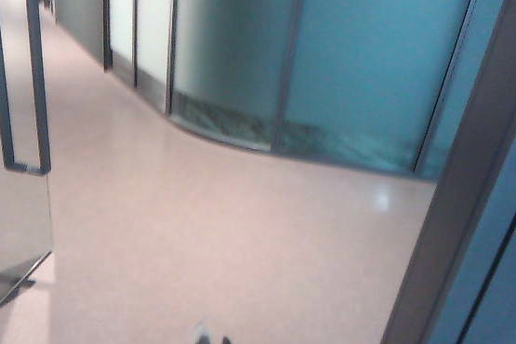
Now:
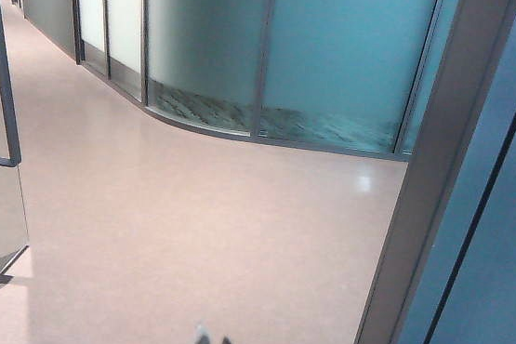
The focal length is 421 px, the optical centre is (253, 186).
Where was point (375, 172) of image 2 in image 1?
[394, 191]
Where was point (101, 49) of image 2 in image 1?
[129, 58]
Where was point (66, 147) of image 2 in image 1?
[91, 154]
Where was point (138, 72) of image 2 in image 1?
[163, 82]
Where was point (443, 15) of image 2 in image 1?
[468, 37]
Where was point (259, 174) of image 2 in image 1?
[278, 188]
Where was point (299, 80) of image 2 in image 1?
[321, 96]
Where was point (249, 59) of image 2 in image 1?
[272, 74]
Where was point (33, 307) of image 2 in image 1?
[54, 312]
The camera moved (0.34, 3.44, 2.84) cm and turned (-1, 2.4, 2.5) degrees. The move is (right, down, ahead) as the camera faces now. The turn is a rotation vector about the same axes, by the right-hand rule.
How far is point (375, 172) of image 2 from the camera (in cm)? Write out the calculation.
In image 1: (394, 191)
Lens distortion: small
Without the rotation = (394, 191) rotated by (1, -2.4, -2.5) degrees = (375, 178)
Shift in y = 178 − 172 = 6 px, too small to triangulate
Depth ≈ 264.9 cm
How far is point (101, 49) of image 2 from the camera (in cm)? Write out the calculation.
In image 1: (129, 58)
Lens distortion: small
Without the rotation = (129, 58) rotated by (1, -2.4, -2.5) degrees = (103, 54)
Shift in y = 54 − 49 = 5 px, too small to triangulate
Depth ≈ 346.9 cm
